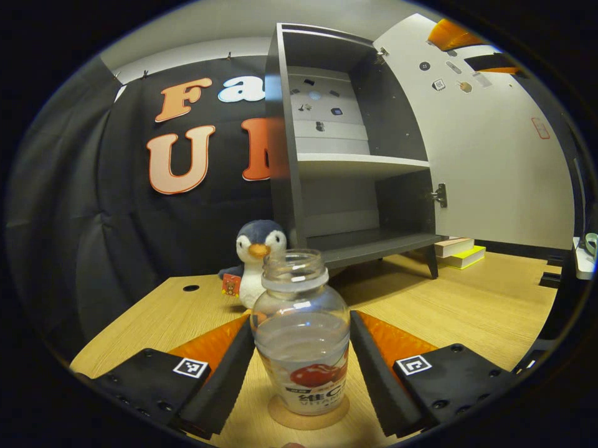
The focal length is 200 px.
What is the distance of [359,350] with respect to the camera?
0.336ft

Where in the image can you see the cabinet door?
(488, 155)

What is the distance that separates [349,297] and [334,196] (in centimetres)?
34.7

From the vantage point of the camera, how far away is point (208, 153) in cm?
68.4

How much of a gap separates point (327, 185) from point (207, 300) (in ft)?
1.77

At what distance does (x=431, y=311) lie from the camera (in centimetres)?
31.9

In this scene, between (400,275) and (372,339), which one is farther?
(400,275)

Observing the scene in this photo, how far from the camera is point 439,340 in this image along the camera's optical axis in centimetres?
21.8

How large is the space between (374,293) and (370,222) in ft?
0.94

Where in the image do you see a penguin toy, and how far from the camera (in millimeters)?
(256, 255), 361 millimeters

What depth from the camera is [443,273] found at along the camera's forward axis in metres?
0.49

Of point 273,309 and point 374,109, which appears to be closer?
point 273,309

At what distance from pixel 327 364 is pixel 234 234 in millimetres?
695

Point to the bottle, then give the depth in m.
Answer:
(301, 336), 0.094 m

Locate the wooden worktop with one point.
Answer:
(488, 305)

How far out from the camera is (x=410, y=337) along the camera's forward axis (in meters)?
0.09

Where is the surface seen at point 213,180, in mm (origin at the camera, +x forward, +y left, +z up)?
(697, 327, 188)

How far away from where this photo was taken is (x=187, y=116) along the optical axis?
2.135ft

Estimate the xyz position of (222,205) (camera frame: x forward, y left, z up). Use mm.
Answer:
(713, 291, 79)

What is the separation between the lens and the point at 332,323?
0.10 metres

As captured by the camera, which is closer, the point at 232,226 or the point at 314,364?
the point at 314,364

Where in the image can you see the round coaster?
[308,418]
